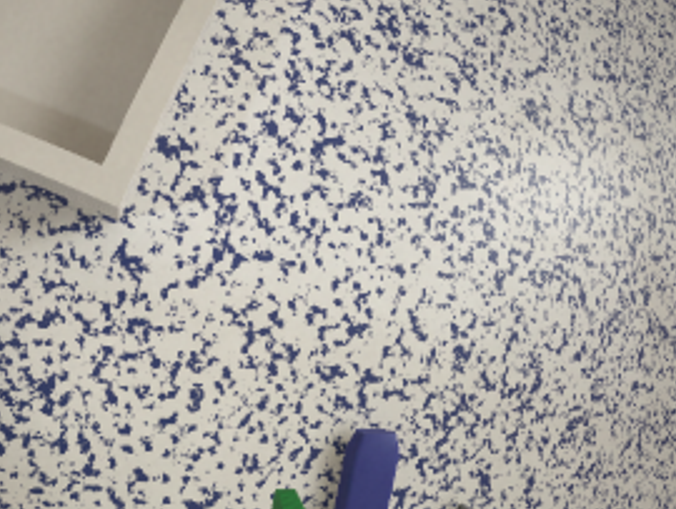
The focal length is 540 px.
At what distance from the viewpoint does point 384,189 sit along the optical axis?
170 millimetres

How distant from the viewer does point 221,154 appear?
5.92 inches

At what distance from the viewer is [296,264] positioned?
15.8cm

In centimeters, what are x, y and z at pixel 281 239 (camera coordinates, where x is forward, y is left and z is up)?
(15.6, 1.6, 0.4)

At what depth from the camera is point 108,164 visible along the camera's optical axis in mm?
111

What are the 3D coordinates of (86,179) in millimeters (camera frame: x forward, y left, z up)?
(109, 54, 18)

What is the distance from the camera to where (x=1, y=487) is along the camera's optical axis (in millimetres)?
121

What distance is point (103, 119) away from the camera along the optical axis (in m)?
0.135

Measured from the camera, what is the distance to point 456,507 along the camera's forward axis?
17.9cm

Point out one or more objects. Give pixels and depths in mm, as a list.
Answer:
- plug (364, 492): 156 mm

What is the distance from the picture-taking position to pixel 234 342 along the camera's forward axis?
0.149m
